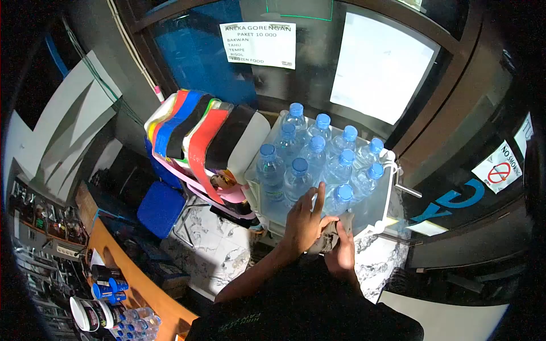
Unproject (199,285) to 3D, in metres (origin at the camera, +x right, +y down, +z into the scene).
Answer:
(-0.640, 0.956, 1.256)

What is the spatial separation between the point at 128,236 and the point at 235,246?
1051 millimetres

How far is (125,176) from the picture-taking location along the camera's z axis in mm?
1777

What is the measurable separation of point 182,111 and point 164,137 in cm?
9.8

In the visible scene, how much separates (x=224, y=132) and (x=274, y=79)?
1.840 metres

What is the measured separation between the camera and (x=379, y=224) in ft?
1.033

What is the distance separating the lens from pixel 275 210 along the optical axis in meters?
0.485

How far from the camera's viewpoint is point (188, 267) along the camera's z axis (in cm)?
127.9

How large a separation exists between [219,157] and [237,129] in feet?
0.251

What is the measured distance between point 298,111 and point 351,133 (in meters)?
0.128

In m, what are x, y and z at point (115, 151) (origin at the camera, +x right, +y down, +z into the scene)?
(-2.461, -0.429, 1.909)

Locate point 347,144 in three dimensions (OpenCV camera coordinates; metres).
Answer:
(0.180, -0.081, 0.380)

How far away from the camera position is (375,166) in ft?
0.989

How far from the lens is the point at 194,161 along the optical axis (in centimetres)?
37.2

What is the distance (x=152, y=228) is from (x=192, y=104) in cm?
118.2

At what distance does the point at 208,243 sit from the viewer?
1433mm

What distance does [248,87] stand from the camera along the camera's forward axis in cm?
88.7

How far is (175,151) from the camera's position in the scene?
393mm
